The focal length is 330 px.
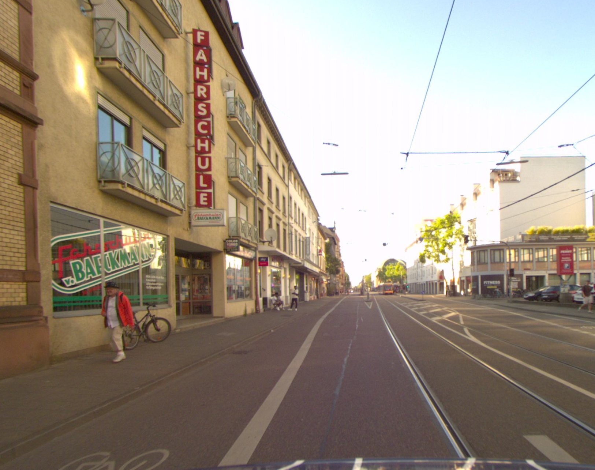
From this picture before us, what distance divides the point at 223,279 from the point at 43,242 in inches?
343

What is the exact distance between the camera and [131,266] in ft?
33.1

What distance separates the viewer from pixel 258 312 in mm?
20132

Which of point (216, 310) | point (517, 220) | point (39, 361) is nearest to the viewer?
point (39, 361)

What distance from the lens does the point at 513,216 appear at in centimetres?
4167

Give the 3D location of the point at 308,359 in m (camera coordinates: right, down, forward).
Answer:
(0.29, 3.04, 7.87)

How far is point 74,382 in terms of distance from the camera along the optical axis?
6.37m

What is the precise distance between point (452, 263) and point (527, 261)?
28.0 meters

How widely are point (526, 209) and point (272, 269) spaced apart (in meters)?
37.5

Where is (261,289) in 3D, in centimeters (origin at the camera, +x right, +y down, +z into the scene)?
(-208, 351, 2169)

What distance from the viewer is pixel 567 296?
19.3m

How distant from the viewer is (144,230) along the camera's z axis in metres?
10.8

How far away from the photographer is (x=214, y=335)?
12.0m

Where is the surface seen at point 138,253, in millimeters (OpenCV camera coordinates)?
(-4324, 625, 10475)

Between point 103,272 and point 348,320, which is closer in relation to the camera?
point 103,272

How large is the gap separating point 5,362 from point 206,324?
26.6 ft

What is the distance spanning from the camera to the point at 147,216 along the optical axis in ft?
36.1

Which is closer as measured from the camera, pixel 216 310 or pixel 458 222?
pixel 216 310

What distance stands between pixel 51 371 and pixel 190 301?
350 inches

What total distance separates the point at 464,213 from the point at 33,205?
199 feet

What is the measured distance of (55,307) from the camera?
303 inches

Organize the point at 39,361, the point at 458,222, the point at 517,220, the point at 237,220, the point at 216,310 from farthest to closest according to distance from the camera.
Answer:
the point at 458,222, the point at 517,220, the point at 237,220, the point at 216,310, the point at 39,361

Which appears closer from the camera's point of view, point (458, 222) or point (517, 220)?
point (517, 220)
